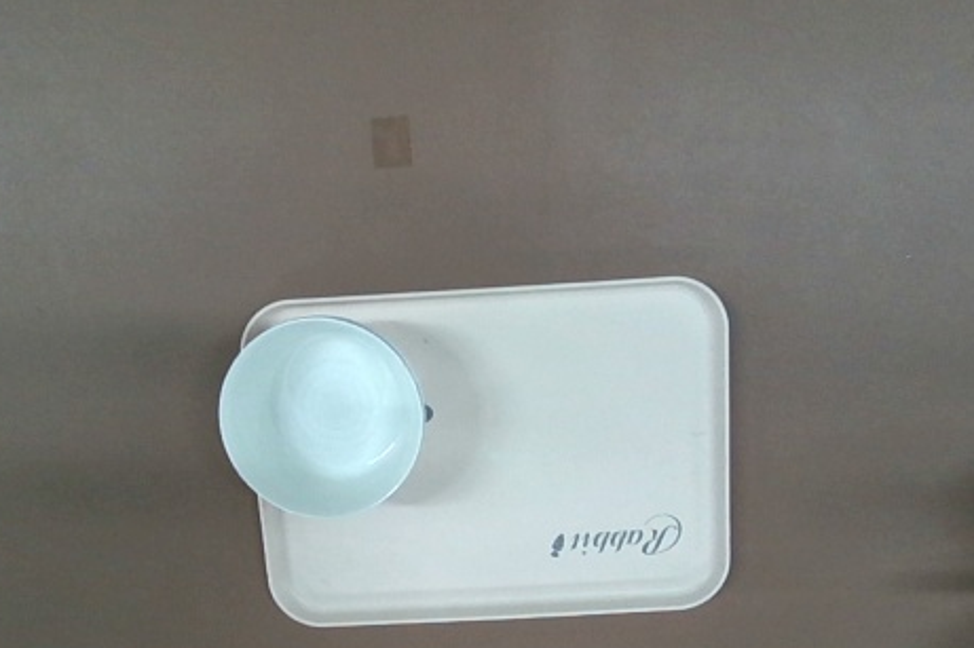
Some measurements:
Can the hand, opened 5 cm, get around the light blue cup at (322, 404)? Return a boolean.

False

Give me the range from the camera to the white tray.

Approx. 53.7 cm.

